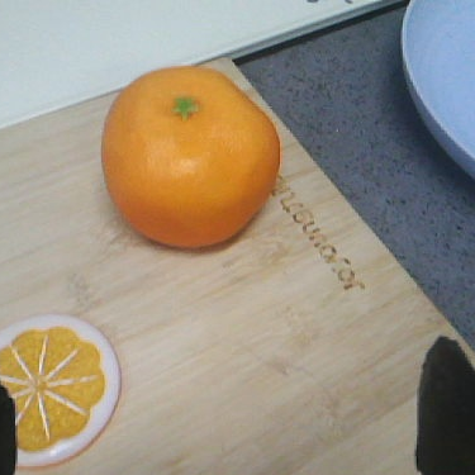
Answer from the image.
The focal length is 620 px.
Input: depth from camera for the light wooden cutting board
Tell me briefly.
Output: 22.5 centimetres from the camera.
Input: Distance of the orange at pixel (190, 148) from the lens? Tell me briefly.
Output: Approximately 23.6 centimetres.
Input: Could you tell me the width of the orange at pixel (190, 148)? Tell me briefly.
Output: Roughly 7.4 centimetres.
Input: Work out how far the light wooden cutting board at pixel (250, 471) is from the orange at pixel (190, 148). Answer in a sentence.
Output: They're about 12.2 centimetres apart.
